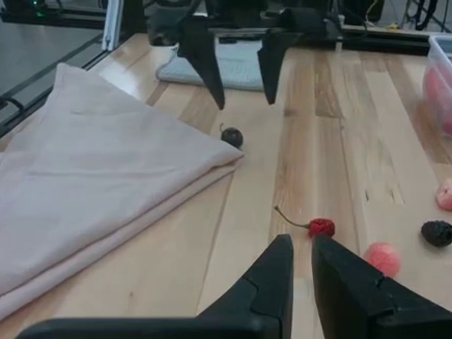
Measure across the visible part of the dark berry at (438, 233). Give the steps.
Real size ≈ 2.3 cm
Opposite edges: (438, 220), (438, 247)
Size in pixels = 247 - 220 = 27 px
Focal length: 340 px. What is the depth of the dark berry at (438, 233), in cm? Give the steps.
Depth = focal length · real size / size in pixels = 340 · 2.3 / 27 = 29.0 cm
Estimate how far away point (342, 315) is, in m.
0.077
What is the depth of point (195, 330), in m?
0.035
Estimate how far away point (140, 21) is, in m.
0.672
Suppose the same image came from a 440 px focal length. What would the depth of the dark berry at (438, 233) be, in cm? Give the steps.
Depth = focal length · real size / size in pixels = 440 · 2.3 / 27 = 37.5 cm
